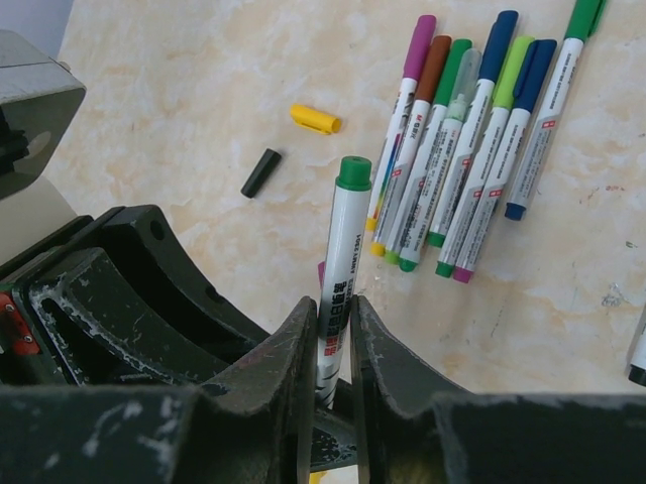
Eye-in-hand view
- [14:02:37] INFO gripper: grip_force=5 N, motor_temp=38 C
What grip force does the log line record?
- The log line records a grip force of 5 N.
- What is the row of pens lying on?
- A beige, mottled surface
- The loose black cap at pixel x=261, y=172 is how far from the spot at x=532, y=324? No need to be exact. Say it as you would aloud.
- Two hundred thirteen millimetres
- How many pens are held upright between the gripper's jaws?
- One
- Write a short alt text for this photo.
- A black gripper holds a green-capped marker above a surface scattered with colorful markers and loose caps.
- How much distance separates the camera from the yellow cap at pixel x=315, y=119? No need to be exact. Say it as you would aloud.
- Three hundred nine millimetres
